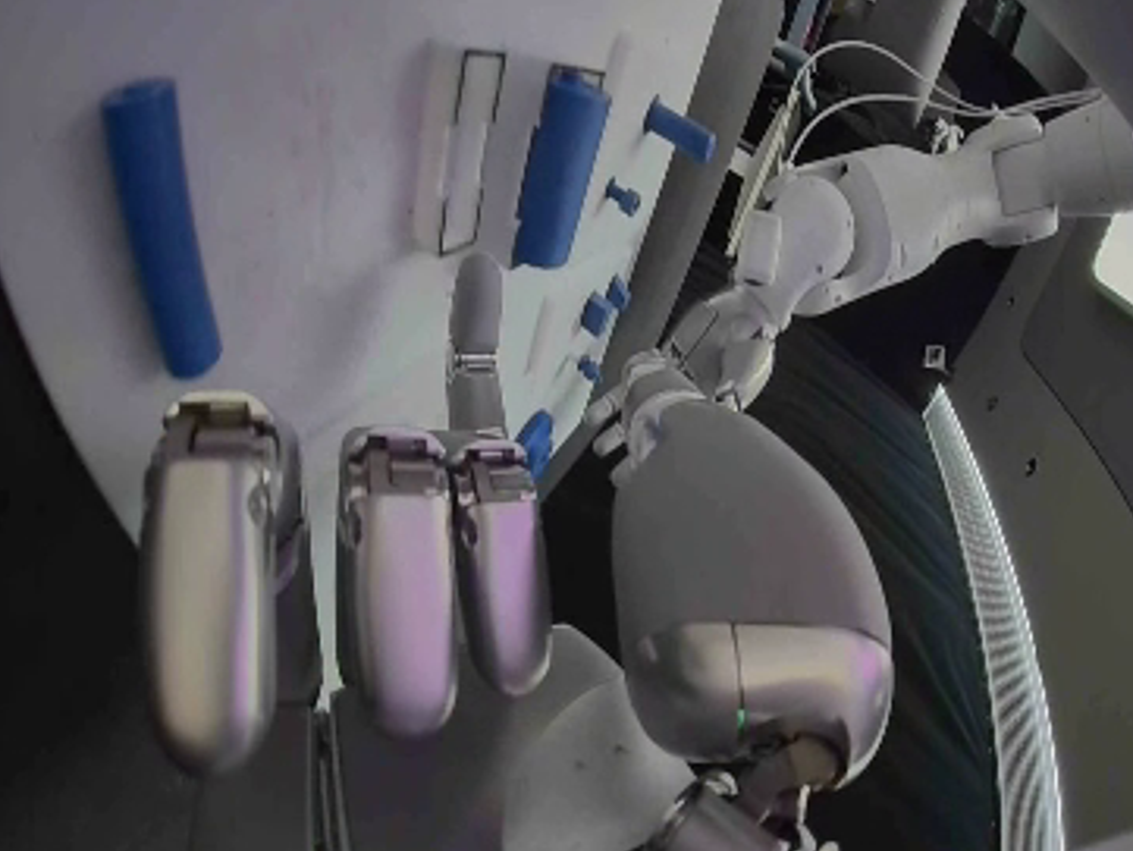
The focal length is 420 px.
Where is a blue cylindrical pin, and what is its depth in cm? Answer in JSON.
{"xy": [695, 139], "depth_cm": 22.0}
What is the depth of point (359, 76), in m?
0.09
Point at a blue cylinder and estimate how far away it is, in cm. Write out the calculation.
Pixel: (563, 152)
Edge pixels: (528, 164), (589, 180)
Span in the image = √((589 − 528)² + (180 − 164)²) = 63 px
True span ≈ 2.3 cm
Distance = focal length × true span / span in the image = 420 × 2.3 / 63 = 15.3 cm
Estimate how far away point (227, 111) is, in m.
0.07
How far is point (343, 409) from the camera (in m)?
0.14
